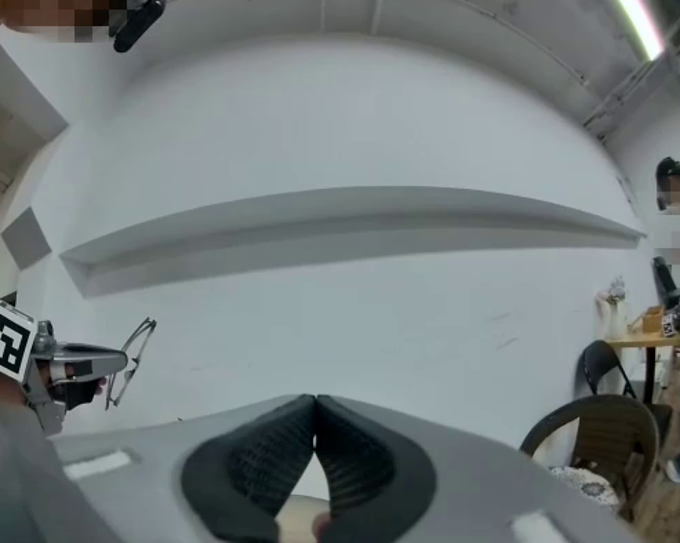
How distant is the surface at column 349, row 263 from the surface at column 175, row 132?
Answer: 84.2 cm
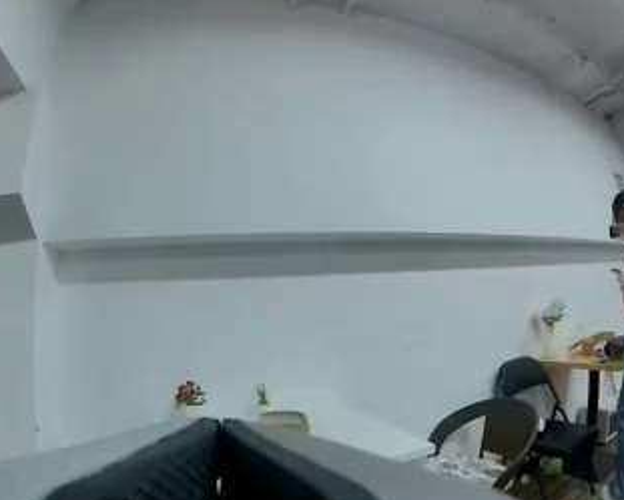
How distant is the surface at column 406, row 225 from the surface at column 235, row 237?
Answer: 79.8 cm
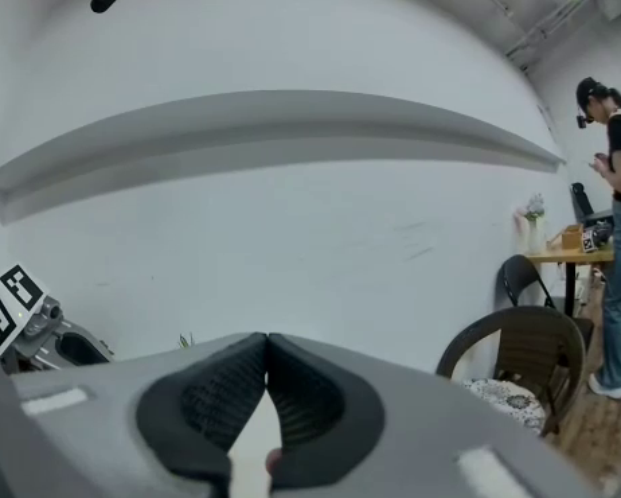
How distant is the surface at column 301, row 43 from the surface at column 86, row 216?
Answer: 92.4 cm
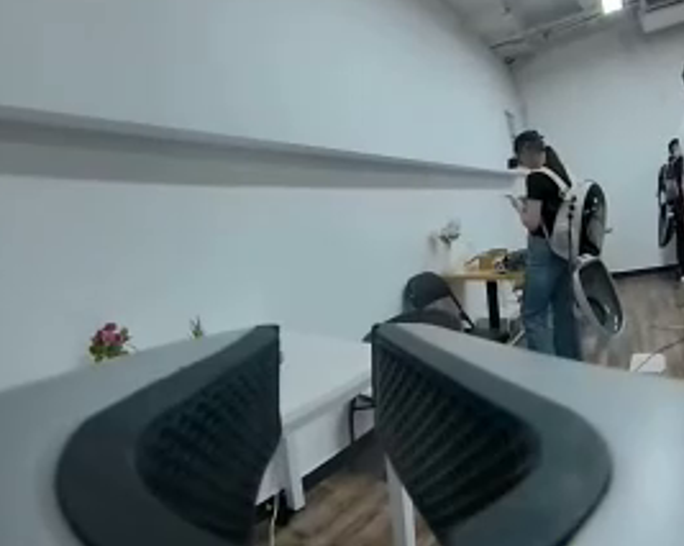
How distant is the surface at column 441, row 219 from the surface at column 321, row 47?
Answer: 166.2 cm
